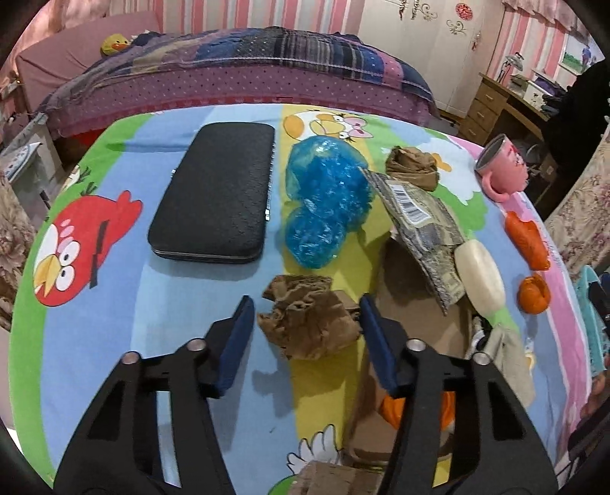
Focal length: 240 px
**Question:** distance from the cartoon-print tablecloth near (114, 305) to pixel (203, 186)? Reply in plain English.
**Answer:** Close to 10.6 cm.

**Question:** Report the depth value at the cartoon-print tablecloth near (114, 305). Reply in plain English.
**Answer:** Close to 11.1 cm.

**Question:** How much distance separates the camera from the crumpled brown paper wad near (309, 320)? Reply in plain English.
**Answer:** I'd estimate 10.1 cm.

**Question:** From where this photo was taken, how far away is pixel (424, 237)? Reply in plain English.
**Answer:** The camera is 12.4 cm from pixel (424, 237).

